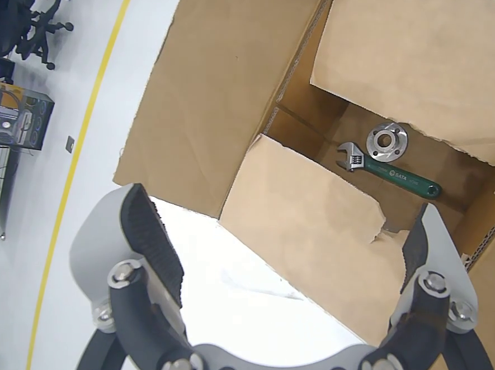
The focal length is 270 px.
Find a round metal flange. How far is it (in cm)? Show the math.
Position in the image: (386, 144)
Endpoints: (368, 152), (406, 132)
Span in the image = √((406 − 368)² + (152 − 132)²) = 43 px
Real span ≈ 5.7 cm
Depth = focal length × real span ÷ span in the image = 270 × 5.7 ÷ 43 = 35.8 cm
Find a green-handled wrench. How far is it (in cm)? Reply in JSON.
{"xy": [413, 183], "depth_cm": 35.8}
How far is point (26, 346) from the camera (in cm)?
218.9
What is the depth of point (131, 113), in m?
1.647
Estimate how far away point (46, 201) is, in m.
2.100
